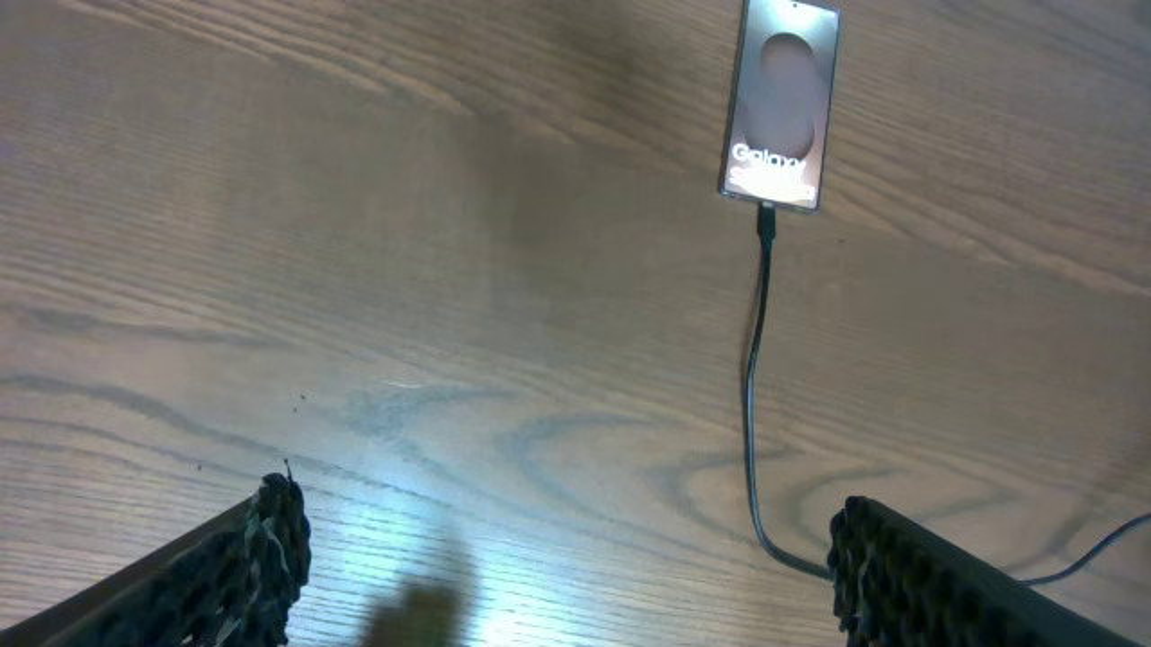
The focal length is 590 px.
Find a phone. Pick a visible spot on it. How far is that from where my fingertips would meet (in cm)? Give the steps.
Where the fingertips would meet: pixel (573, 531), depth ≈ 9.5 cm
Phone: pixel (788, 33), depth ≈ 44.0 cm
Forward = object depth - fingertip depth = 44.0 - 9.5 = 34.5 cm
Right of the fingertips ≈ 15.9 cm
Down from the fingertips ≈ -25.5 cm
Straight-line distance = sqrt(forward^2 + right^2 + down^2) = sqrt(34.5^2 + 15.9^2 + (-25.5)^2) = 45.8 cm
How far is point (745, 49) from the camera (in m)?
0.44
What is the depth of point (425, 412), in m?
0.39
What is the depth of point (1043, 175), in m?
0.48
